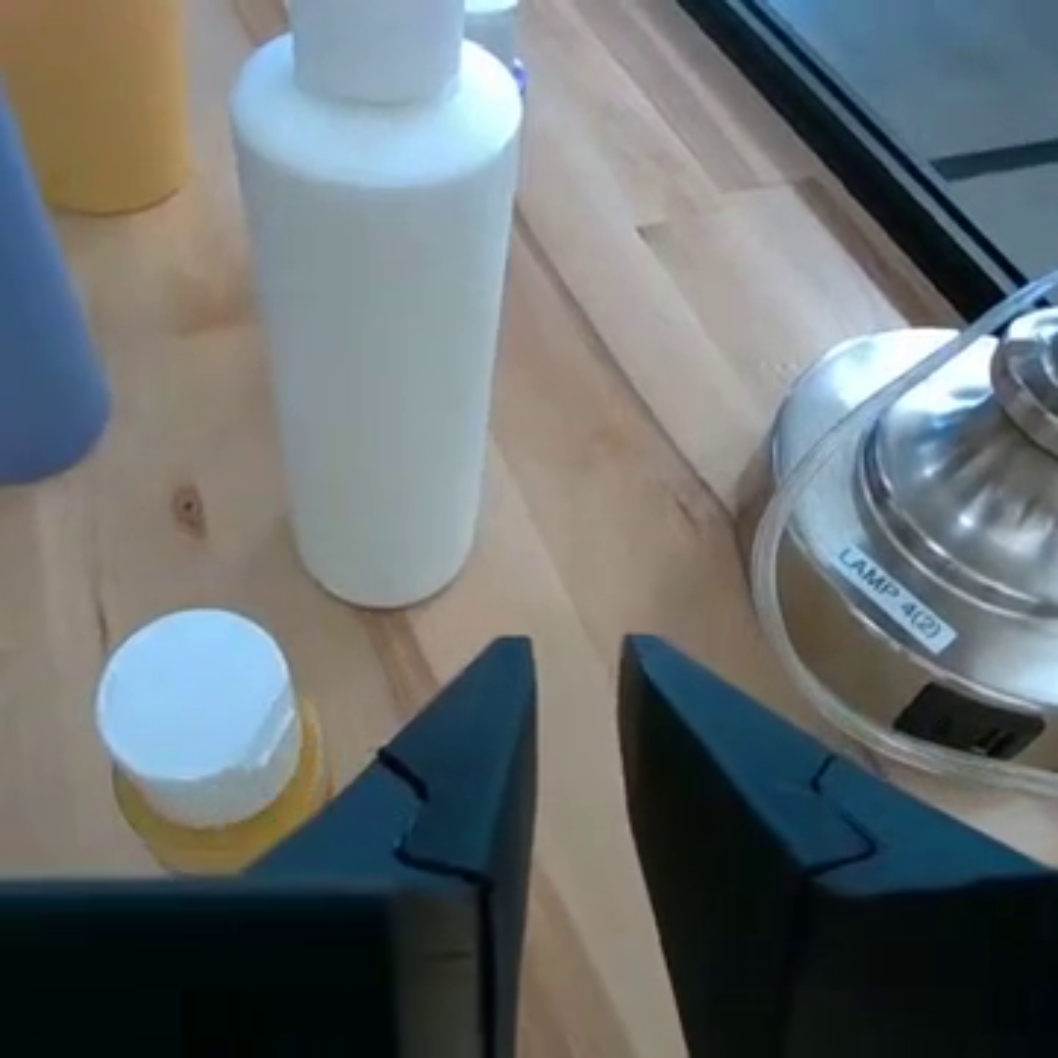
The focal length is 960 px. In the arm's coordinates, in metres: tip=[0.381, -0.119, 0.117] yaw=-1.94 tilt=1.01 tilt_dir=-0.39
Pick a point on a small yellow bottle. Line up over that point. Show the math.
Small yellow bottle: at (198, 733)
Where the gripper would land: (529, 957)
Offset right in the image ≈ -0.052 m
Offset up in the image ≈ 0.004 m
Image right, in the arm's axes = (cos(yaw), sin(yaw)) = (cos(-1.94), sin(-1.94)) = (-0.361, -0.933)
Image up, in the arm's axes = (-sin(yaw), cos(yaw)) = (0.933, -0.361)
Move = offset right × image right + offset up × image up = -0.052 × (-0.361, -0.933) + 0.004 × (0.933, -0.361) = (0.023, 0.047) m
Goal = tip + move = (0.381, -0.119) + (0.023, 0.047) = (0.404, -0.072) m
Length of the move = √(0.023² + 0.047²) = 0.052 m
Lined up before the move (within 0.02 m)? 0.052 ≥ 0.02, so no
